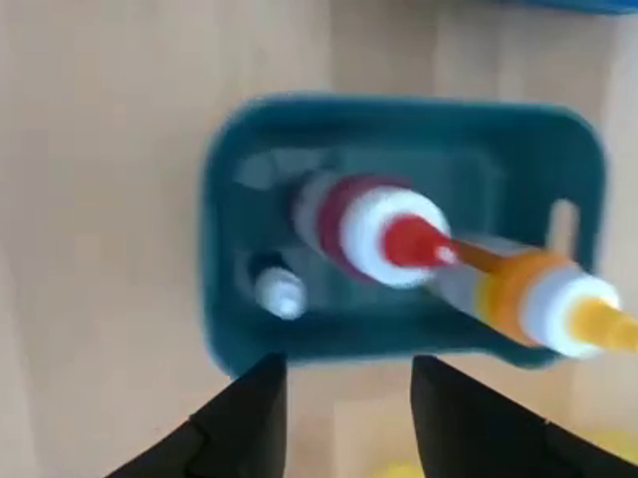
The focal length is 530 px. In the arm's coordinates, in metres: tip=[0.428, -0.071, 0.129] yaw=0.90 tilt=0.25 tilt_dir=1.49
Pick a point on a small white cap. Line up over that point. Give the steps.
Small white cap: at (277, 292)
Spot straight below the gripper: (280, 281)
Gap right in the image ≈ -0.001 m
Gap up in the image ≈ -0.003 m
Image right, in the arm's axes = (cos(yaw), sin(yaw)) = (cos(0.90), sin(0.90)) = (0.622, 0.783)
Image up, in the arm's axes = (-sin(yaw), cos(yaw)) = (-0.783, 0.622)
Move = gap right × image right + gap up × image up = -0.001 × (0.622, 0.783) + (-0.003) × (-0.783, 0.622) = (0.002, -0.003) m
Goal = tip + move = (0.428, -0.071) + (0.002, -0.003) = (0.430, -0.074) m
Distance to move = √(0.002² + (-0.003)²) = 0.004 m
Already lined up (within 0.02 m)? 0.004 < 0.02, so yes
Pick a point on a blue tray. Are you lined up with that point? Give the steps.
Blue tray: at (230, 243)
Spot straight below the gripper: (280, 281)
Gap right in the image ≈ -0.016 m
Gap up in the image ≈ 0.010 m
Image right, in the arm's axes = (cos(yaw), sin(yaw)) = (cos(0.90), sin(0.90)) = (0.622, 0.783)
Image up, in the arm's axes = (-sin(yaw), cos(yaw)) = (-0.783, 0.622)
Move = gap right × image right + gap up × image up = -0.016 × (0.622, 0.783) + 0.010 × (-0.783, 0.622) = (-0.018, -0.006) m
Goal = tip + move = (0.428, -0.071) + (-0.018, -0.006) = (0.410, -0.077) m
Distance to move = √((-0.018)² + (-0.006)²) = 0.019 m
Lined up (within 0.02 m)? 0.019 < 0.02, so yes
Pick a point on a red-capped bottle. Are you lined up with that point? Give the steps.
Red-capped bottle: at (376, 232)
Spot straight below the gripper: (280, 281)
Gap right in the image ≈ 0.018 m
Gap up in the image ≈ 0.026 m
Image right, in the arm's axes = (cos(yaw), sin(yaw)) = (cos(0.90), sin(0.90)) = (0.622, 0.783)
Image up, in the arm's axes = (-sin(yaw), cos(yaw)) = (-0.783, 0.622)
Move = gap right × image right + gap up × image up = 0.018 × (0.622, 0.783) + 0.026 × (-0.783, 0.622) = (-0.009, 0.030) m
Goal = tip + move = (0.428, -0.071) + (-0.009, 0.030) = (0.419, -0.041) m
Distance to move = √((-0.009)² + 0.030²) = 0.031 m
Lined up (within 0.02 m)? 0.031 ≥ 0.02, so no
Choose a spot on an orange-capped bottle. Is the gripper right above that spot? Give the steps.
Orange-capped bottle: at (551, 303)
Spot straight below the gripper: (280, 281)
Gap right in the image ≈ 0.079 m
Gap up in the image ≈ 0.000 m
Image right, in the arm's axes = (cos(yaw), sin(yaw)) = (cos(0.90), sin(0.90)) = (0.622, 0.783)
Image up, in the arm's axes = (-sin(yaw), cos(yaw)) = (-0.783, 0.622)
Move = gap right × image right + gap up × image up = 0.079 × (0.622, 0.783) + 0.000 × (-0.783, 0.622) = (0.049, 0.062) m
Goal = tip + move = (0.428, -0.071) + (0.049, 0.062) = (0.477, -0.009) m
Distance to move = √(0.049² + 0.062²) = 0.079 m
Lined up (within 0.02 m)? 0.079 ≥ 0.02, so no
